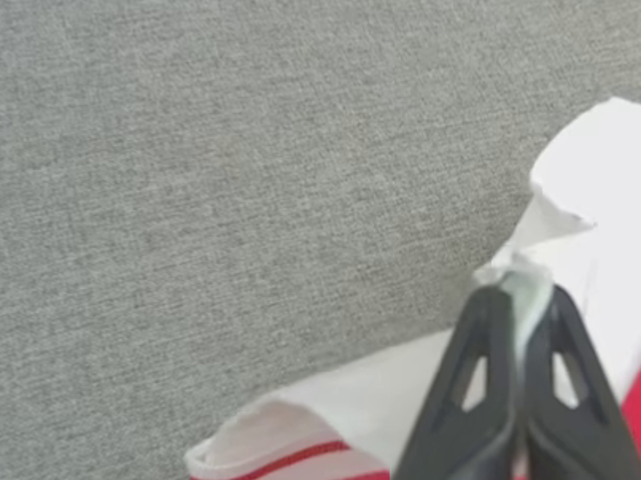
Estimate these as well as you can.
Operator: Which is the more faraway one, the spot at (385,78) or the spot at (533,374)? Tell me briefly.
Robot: The farther one is the spot at (385,78).
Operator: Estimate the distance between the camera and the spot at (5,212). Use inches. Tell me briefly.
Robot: Maybe 8.8 in.
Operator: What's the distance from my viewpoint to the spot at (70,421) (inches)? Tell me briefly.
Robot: That's 7.8 in.
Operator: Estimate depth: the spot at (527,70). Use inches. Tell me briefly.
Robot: 9.6 in from the camera.
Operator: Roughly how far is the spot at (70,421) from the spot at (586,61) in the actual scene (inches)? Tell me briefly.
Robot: I get 7.3 in.
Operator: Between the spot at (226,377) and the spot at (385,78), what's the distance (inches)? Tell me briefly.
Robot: The distance is about 4.1 in.
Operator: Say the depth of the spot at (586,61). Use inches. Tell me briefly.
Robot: It's 9.7 in away.
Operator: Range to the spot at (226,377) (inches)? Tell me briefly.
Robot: Close to 7.9 in.
